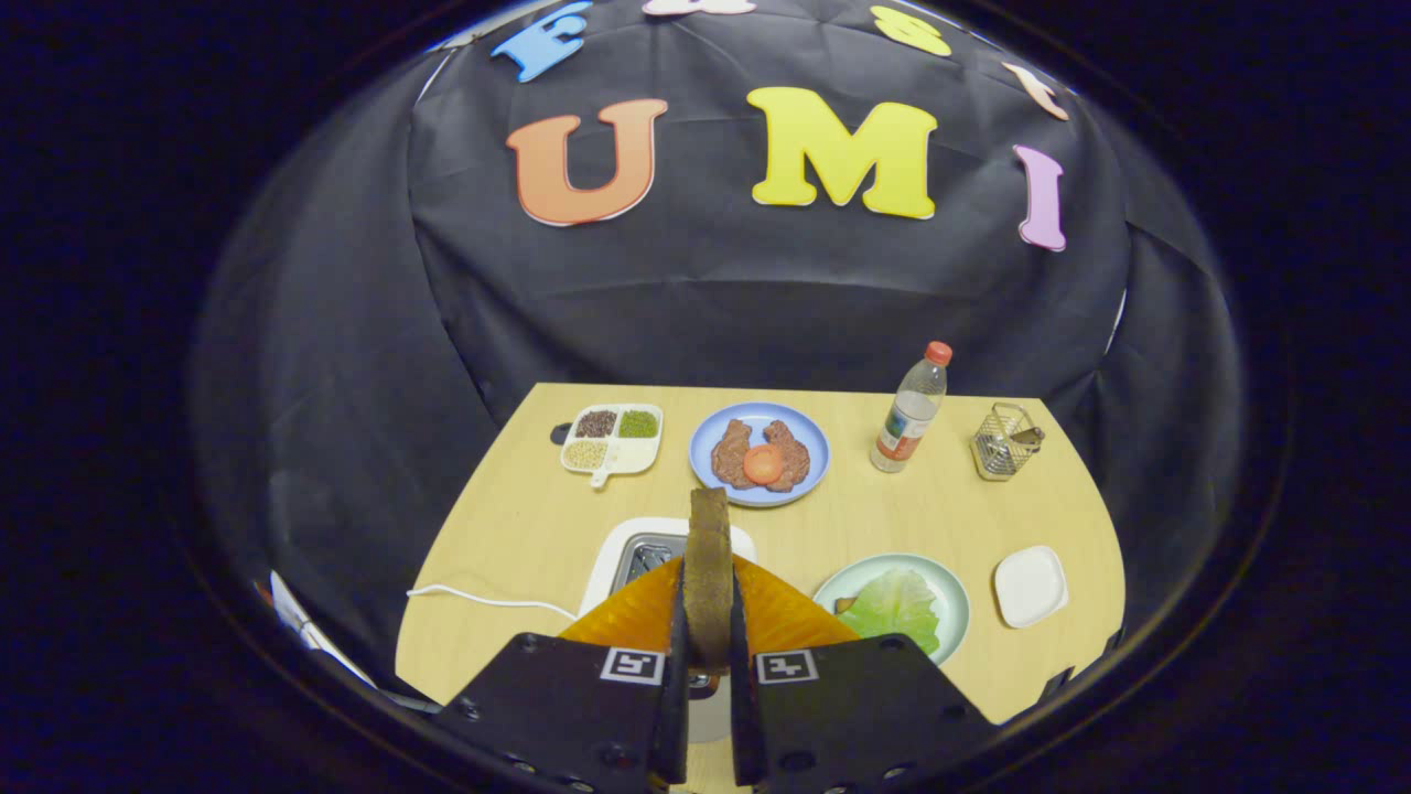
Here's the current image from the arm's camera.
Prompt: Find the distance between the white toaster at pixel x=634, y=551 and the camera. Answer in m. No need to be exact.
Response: 0.24 m or so.

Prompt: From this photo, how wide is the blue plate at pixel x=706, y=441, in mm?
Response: Roughly 204 mm.

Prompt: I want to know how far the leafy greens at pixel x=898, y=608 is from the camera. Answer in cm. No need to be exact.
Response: Its depth is about 28 cm.

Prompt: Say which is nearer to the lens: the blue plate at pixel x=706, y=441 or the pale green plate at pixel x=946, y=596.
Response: The pale green plate, by the look of it.

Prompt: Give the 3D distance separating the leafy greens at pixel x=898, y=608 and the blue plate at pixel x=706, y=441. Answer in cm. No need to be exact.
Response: About 37 cm, straight-line.

